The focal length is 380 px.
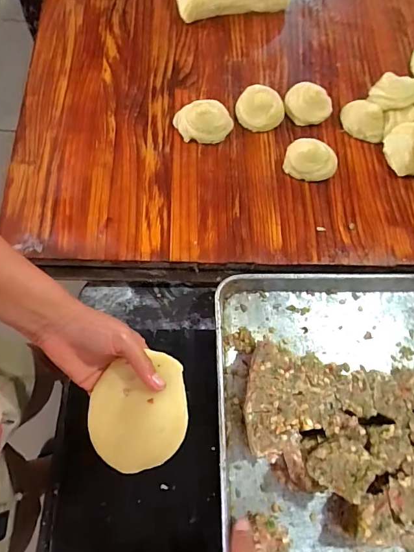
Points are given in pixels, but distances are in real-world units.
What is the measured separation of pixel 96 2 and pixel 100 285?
0.572 meters

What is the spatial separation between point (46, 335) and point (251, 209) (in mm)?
360

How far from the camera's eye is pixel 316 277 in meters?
0.550

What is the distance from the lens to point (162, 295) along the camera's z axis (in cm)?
59.1

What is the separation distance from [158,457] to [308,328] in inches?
12.00

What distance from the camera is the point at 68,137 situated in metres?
0.604

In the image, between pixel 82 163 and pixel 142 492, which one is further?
pixel 82 163

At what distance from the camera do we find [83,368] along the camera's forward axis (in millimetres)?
384

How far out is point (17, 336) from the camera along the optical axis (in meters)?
0.653

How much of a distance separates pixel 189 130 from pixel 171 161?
6.4 cm

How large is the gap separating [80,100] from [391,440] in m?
0.691

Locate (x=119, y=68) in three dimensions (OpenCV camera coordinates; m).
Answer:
(-0.155, -0.369, 0.667)

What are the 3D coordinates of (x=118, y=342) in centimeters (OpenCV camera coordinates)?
(-8.2, 6.2, 35.7)

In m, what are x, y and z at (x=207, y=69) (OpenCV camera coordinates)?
(0.001, -0.375, 0.684)

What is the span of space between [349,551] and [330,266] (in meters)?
0.367

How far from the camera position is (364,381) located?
50.0cm

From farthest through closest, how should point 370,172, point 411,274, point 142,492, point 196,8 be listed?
point 196,8
point 370,172
point 411,274
point 142,492

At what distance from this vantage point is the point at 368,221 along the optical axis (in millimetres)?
597

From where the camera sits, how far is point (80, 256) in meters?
0.552

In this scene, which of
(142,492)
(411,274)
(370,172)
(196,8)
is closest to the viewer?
(142,492)

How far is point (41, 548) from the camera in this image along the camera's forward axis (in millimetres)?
475

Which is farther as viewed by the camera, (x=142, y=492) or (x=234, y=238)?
(x=234, y=238)

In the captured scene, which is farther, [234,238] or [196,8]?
[196,8]
